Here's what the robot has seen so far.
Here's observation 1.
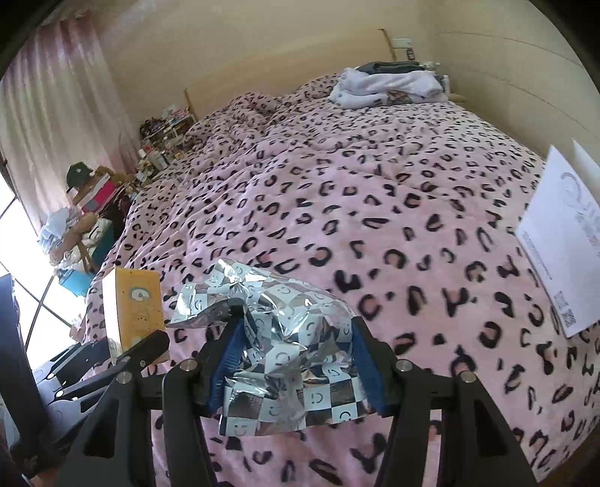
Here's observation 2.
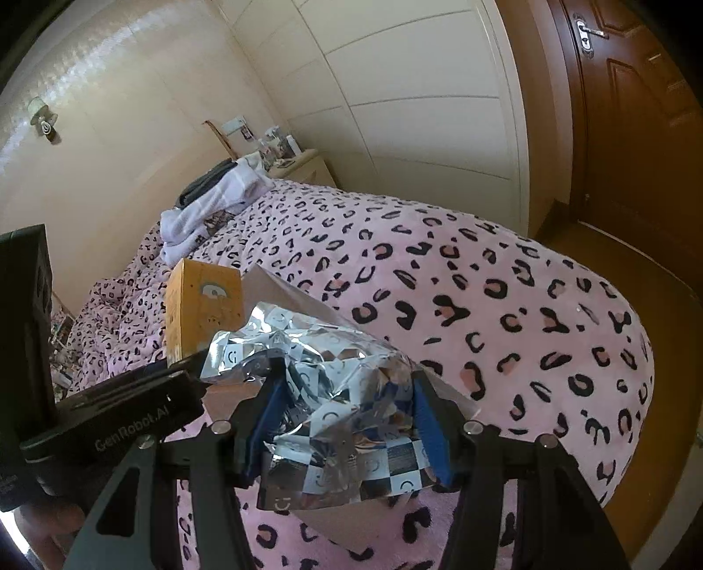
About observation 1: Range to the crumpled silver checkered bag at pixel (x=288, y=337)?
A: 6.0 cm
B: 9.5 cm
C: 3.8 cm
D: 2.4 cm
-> B
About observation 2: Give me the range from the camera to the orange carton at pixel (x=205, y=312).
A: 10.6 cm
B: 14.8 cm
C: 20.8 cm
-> B
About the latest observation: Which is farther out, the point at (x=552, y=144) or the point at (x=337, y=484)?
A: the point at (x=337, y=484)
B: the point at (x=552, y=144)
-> B
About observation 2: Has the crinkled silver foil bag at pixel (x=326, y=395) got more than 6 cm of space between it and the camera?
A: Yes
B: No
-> A
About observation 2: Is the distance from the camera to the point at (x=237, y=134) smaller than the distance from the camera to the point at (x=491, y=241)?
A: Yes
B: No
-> B
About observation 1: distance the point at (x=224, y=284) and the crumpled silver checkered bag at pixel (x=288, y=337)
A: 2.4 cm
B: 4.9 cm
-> B
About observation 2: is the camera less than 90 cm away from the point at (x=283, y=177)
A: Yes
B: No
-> B
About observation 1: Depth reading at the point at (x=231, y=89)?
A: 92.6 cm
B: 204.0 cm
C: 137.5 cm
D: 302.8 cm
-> C
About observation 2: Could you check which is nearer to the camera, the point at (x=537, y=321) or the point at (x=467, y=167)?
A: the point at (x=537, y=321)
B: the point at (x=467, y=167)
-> A
